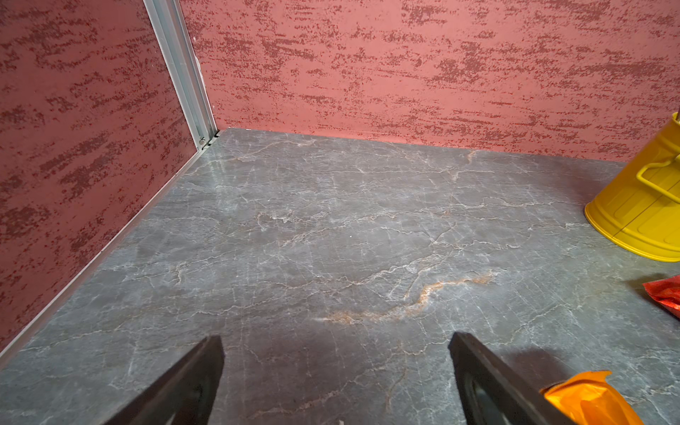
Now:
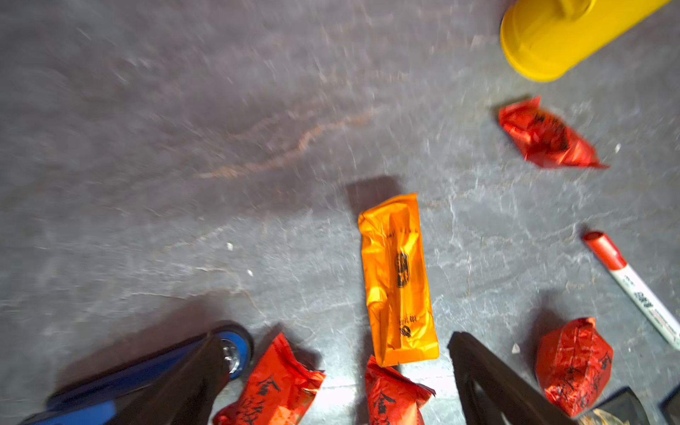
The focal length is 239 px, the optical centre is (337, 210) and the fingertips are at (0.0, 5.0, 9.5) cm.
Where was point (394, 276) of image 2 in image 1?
out of view
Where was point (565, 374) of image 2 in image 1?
out of view
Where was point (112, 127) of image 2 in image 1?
[241, 262]
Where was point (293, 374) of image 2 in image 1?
out of view
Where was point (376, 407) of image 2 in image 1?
out of view
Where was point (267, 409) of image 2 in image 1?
out of view
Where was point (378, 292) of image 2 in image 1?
out of view
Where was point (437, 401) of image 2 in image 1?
out of view
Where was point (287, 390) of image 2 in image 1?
out of view
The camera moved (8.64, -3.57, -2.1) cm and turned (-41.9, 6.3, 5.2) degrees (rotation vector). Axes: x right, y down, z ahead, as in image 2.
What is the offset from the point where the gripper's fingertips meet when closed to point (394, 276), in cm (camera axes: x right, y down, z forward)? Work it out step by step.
Match in image 1: out of view, so can't triangulate
Estimated depth ~ 20.6 cm
Right of the camera ~ 4.9 cm
Down from the camera ~ 5.3 cm
From the fingertips = (right, down, depth) - fingertips = (4.9, 5.3, 20.6) - (0.0, 5.0, 9.5) = (4.9, 0.3, 11.1) cm
Between the fingers? no
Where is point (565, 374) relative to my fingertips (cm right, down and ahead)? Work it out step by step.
Match in image 1: out of view, so can't triangulate
Estimated depth ~ 19.9 cm
Right of the camera ~ 19.0 cm
Down from the camera ~ 12.9 cm
From the fingertips = (right, down, depth) - fingertips = (19.0, 12.9, 19.9) - (0.0, 5.0, 9.5) = (19.0, 7.9, 10.4) cm
Between the fingers? no
